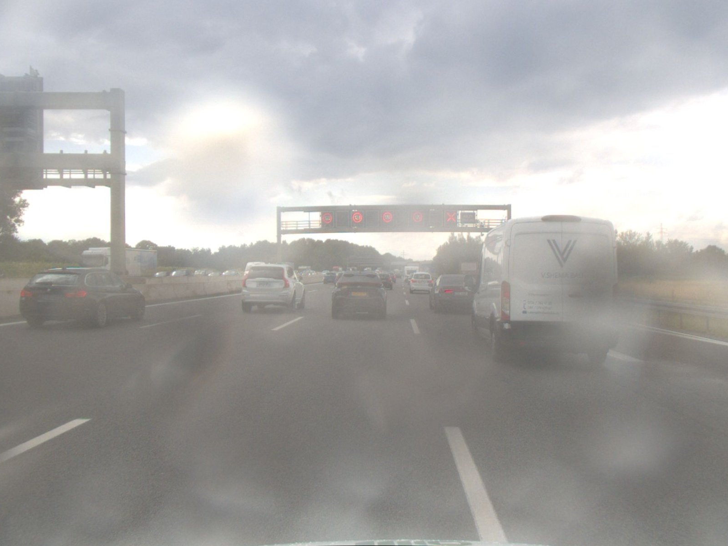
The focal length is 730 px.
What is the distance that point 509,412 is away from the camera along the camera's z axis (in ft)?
27.0

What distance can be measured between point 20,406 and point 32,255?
896 centimetres

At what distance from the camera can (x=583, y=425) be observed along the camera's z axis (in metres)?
7.70

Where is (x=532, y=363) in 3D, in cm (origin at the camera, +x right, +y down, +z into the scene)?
(262, 135, 1138)

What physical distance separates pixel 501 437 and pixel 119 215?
32.6 m

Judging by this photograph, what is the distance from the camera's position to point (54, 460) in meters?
6.24

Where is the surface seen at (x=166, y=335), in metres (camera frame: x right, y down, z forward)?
(-4.72, 1.42, 17.63)

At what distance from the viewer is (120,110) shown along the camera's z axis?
36.5m

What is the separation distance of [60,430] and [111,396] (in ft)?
6.40

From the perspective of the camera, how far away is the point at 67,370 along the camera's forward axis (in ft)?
37.1

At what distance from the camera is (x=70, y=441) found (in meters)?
6.82

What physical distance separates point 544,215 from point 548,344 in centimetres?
193

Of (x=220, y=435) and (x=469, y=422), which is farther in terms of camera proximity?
(x=469, y=422)

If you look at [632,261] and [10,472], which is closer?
[10,472]

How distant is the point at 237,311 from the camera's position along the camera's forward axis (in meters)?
25.4

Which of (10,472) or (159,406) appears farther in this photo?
(159,406)

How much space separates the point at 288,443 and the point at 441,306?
21662 mm

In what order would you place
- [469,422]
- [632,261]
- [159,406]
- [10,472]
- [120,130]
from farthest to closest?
[120,130] > [632,261] > [159,406] > [469,422] > [10,472]

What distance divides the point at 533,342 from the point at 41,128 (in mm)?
34506

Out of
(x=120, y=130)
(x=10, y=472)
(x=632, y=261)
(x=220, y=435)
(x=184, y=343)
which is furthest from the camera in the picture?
(x=120, y=130)

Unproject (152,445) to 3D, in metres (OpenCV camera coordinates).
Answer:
(-1.87, 1.45, 6.52)

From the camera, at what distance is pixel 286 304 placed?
2582 centimetres

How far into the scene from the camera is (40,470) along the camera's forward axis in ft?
19.2
